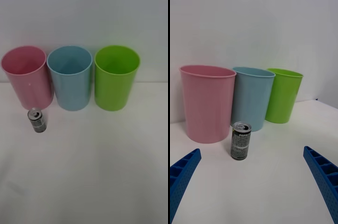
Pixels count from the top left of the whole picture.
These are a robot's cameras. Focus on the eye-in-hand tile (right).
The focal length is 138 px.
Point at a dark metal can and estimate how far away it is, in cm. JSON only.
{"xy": [241, 140], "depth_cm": 37.1}
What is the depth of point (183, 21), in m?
0.41
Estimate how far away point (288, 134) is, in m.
0.57
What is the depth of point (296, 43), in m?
0.69
